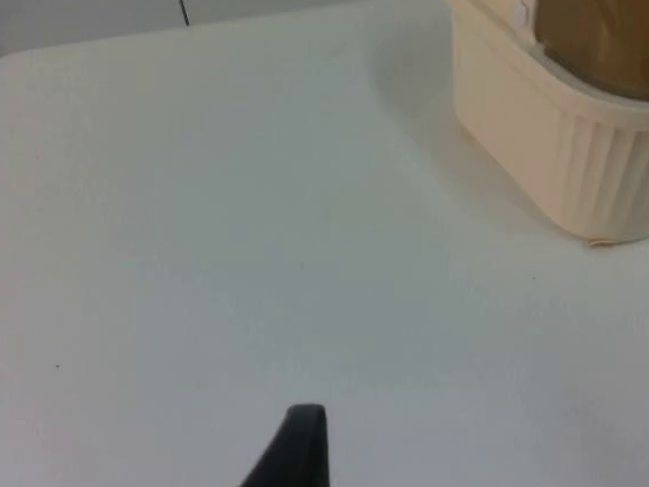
Q1. Point (265, 297) vs point (420, 0), which is nearer the lens?
A1. point (265, 297)

Q2. Give the depth of point (58, 345) relative to the camera. Measure in inches.
A2. 19.3

Q3. What is the distance between the camera and point (235, 246)? Measure in inches.
A3. 21.2

